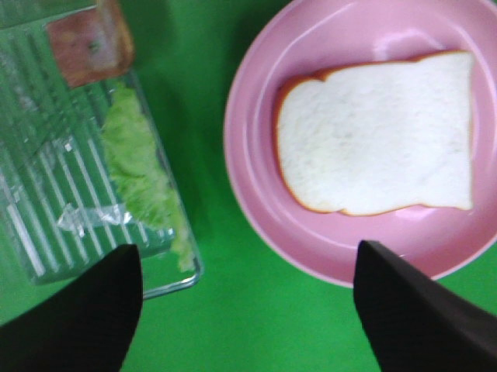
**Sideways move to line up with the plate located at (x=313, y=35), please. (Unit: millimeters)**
45 mm right

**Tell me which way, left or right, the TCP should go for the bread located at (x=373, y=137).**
right

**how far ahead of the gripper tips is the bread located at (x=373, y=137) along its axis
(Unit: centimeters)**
13.4 cm

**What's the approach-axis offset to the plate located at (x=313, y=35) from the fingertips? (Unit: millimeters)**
159 mm

